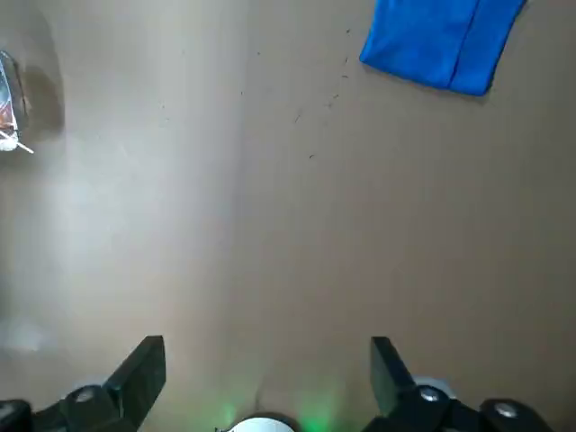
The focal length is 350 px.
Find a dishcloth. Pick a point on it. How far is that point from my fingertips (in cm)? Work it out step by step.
Where the fingertips would meet: at (270, 339), depth ~ 15.6 cm
Dishcloth: at (443, 40), depth ~ 44.0 cm
Forward = object depth - fingertip depth = 44.0 - 15.6 = 28.4 cm
Right of the fingertips ~ 20.4 cm
Down from the fingertips ~ -27.9 cm
Total distance = sqrt(forward**2 + right**2 + down**2) = sqrt(28.4**2 + 20.4**2 + (-27.9)**2) = 44.7 cm
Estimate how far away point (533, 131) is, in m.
0.477
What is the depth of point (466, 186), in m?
0.506
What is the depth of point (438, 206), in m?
0.518
